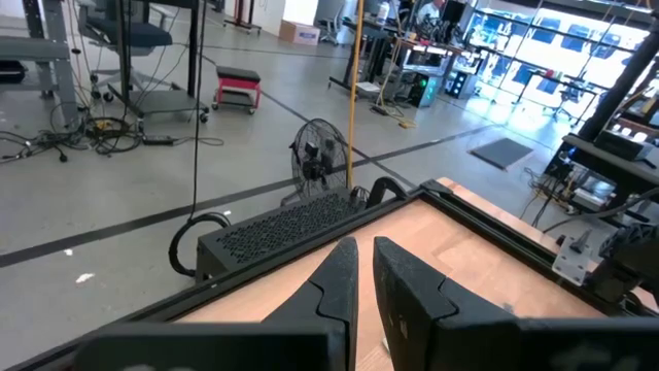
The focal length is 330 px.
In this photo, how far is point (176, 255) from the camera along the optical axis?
139.9 cm

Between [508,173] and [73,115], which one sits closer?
[73,115]

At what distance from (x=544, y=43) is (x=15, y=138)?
5.981 meters

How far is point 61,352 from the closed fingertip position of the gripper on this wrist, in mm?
330

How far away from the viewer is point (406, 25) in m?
4.662

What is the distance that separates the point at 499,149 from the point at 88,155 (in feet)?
13.973

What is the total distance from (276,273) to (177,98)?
9.126ft

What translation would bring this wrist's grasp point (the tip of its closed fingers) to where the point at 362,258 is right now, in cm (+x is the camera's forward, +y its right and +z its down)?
(41.9, 3.9, 9.0)

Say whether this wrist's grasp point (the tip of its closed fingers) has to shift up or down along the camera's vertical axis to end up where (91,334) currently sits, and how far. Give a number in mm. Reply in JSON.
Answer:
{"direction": "down", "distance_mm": 118}

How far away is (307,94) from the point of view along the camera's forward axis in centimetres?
430.0

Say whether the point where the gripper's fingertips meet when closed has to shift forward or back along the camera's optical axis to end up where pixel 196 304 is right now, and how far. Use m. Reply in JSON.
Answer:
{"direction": "forward", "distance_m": 0.261}

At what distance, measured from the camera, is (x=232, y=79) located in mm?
3118

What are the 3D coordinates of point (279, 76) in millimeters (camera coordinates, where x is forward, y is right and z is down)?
(4603, -727, -1551)

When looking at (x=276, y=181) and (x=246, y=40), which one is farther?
(x=246, y=40)

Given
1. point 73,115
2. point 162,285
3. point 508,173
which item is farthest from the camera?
point 508,173

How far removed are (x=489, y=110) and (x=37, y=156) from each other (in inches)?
234.57

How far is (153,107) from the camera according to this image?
2532 mm

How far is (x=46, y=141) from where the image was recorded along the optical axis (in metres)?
2.015

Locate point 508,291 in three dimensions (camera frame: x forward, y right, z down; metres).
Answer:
(0.552, 0.294, 0.170)

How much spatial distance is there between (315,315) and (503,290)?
0.588 metres

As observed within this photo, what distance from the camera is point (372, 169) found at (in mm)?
2917

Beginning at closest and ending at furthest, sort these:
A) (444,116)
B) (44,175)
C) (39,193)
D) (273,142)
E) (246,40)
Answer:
(39,193), (44,175), (273,142), (444,116), (246,40)

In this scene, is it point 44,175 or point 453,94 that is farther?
point 453,94

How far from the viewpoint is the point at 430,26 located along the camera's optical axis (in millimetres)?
4785

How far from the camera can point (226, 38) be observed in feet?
17.789

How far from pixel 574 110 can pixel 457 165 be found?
2.951m

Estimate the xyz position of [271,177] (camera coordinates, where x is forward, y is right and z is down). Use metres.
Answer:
(2.370, -0.431, -0.080)
